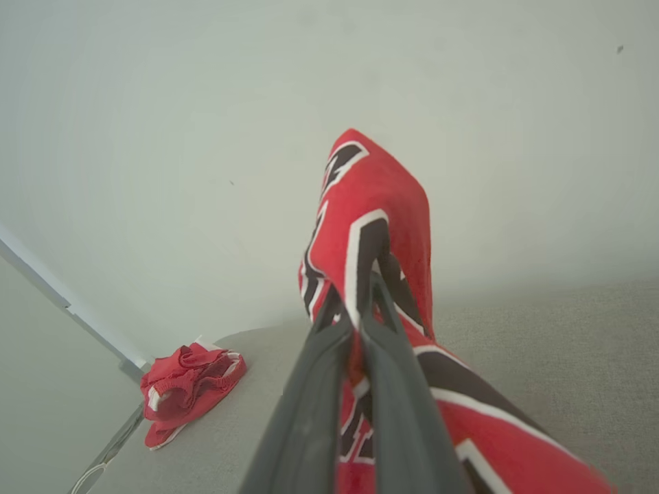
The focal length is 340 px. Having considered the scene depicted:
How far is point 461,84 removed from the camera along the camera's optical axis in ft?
1.221

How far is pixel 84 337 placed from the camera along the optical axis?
112.2 centimetres

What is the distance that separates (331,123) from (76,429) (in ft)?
4.017

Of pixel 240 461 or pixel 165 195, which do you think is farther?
pixel 165 195

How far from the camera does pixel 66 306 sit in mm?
1109

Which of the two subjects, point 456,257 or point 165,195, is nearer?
point 456,257

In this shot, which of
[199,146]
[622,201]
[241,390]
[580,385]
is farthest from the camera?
[199,146]

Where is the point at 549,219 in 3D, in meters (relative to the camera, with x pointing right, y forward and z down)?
(0.277, 0.398, -0.036)

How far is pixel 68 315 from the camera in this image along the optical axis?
110.7 centimetres

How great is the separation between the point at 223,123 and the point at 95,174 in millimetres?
378

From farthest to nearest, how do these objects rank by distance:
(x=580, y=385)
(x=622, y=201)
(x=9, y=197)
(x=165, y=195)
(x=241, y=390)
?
1. (x=9, y=197)
2. (x=165, y=195)
3. (x=241, y=390)
4. (x=622, y=201)
5. (x=580, y=385)

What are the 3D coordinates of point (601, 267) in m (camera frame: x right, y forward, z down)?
(0.353, 0.395, 0.025)

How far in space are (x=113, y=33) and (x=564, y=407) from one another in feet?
2.405

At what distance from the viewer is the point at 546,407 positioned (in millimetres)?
235

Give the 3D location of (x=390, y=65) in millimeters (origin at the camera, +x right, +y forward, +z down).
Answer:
(71, 397, -208)

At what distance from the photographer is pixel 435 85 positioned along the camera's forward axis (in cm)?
38.5

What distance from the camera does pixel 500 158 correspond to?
1.281 feet

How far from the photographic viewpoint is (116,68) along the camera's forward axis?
1.900 ft

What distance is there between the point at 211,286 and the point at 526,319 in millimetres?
680

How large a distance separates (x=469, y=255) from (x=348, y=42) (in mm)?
314

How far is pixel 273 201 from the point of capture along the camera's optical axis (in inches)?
23.07

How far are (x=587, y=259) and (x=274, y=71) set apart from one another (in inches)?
18.69

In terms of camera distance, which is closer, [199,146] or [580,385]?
[580,385]
